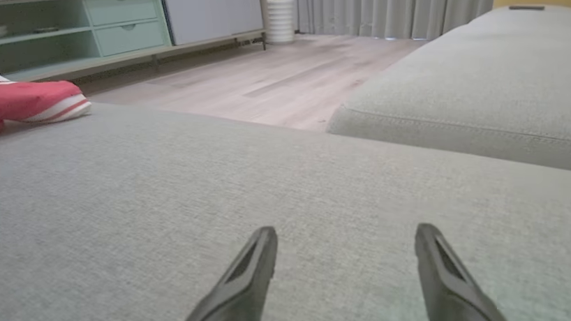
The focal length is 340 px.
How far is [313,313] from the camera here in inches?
4.58

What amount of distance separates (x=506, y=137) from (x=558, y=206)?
0.849 ft

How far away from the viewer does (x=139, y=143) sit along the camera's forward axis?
30.1 cm

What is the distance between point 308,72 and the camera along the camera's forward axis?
2.352 metres

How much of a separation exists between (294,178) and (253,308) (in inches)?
5.32

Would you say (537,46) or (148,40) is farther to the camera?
(148,40)

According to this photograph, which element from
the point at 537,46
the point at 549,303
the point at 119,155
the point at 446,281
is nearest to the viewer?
the point at 446,281

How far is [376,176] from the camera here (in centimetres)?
21.0

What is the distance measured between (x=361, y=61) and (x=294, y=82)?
0.722m

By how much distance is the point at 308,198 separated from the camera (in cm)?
18.9

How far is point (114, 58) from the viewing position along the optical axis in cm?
218.5

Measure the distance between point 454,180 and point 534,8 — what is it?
1837mm

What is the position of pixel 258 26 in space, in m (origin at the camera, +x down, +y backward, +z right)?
(-1.127, -3.156, -0.212)

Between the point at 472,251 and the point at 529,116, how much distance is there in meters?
0.346

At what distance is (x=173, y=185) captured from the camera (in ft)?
0.722

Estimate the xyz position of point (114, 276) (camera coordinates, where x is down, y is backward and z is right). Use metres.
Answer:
(0.048, -0.148, -0.070)

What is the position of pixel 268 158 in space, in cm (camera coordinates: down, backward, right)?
(-0.1, -25.2, -1.2)

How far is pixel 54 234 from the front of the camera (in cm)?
18.4

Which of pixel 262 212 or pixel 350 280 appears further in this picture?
pixel 262 212

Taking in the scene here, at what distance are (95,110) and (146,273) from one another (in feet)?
1.127

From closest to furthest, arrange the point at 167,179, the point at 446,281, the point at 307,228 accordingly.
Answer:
the point at 446,281 < the point at 307,228 < the point at 167,179

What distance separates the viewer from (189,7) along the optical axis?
2523mm

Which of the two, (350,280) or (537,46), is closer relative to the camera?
(350,280)
